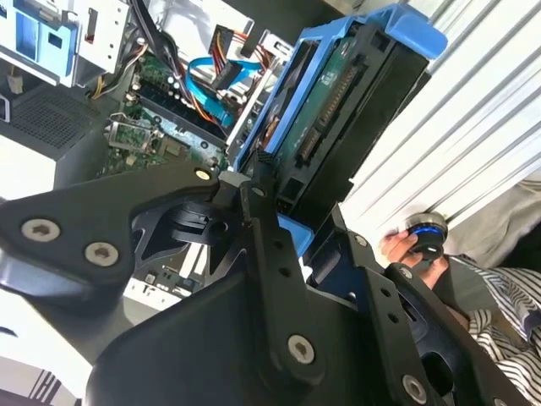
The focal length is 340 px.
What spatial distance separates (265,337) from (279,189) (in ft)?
0.24

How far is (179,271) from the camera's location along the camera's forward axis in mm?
528

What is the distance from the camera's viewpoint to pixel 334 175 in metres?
0.13

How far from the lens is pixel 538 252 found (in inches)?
28.09

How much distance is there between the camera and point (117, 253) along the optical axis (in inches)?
2.78

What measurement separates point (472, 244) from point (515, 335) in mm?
214

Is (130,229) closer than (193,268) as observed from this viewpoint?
Yes

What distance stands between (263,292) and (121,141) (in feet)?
1.62

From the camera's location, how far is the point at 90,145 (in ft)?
1.47

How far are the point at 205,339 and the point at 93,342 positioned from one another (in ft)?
0.07

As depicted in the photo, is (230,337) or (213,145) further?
(213,145)

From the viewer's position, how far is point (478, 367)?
87mm

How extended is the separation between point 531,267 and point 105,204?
900 mm

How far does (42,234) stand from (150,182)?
0.112 feet

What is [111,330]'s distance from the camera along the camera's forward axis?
0.07m

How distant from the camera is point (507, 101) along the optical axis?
0.40 m

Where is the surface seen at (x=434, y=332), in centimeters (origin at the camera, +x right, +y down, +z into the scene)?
(5.0, 4.0, 10.1)

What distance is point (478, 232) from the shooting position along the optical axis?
2.605 feet

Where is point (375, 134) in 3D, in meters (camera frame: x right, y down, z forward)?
(0.039, -0.024, 0.123)

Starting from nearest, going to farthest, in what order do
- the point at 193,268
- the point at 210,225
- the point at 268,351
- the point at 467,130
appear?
the point at 268,351, the point at 210,225, the point at 467,130, the point at 193,268

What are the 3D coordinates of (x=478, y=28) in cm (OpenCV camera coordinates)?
(22.9, -18.9, 36.3)

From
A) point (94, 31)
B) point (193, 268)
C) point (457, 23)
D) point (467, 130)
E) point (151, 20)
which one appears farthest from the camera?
point (193, 268)

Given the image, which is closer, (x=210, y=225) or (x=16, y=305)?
(x=16, y=305)
